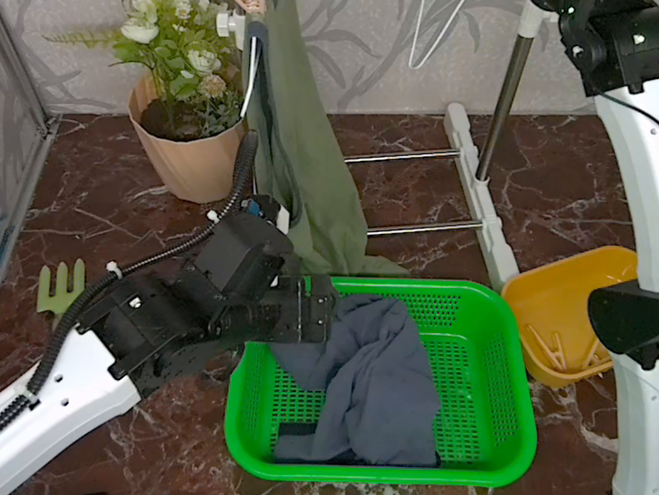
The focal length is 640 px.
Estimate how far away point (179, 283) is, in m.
0.536
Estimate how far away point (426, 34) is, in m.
1.139
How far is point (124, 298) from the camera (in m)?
0.491
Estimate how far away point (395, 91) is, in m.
1.233
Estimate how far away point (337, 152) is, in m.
1.050
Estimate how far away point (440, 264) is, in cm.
102.4
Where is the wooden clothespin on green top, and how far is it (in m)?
(248, 4), 0.626 m
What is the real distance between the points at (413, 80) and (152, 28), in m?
0.518
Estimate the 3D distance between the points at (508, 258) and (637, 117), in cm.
49.5
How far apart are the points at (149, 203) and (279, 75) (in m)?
0.448
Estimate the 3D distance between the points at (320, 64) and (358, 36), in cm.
9.0
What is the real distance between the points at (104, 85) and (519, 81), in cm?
76.0
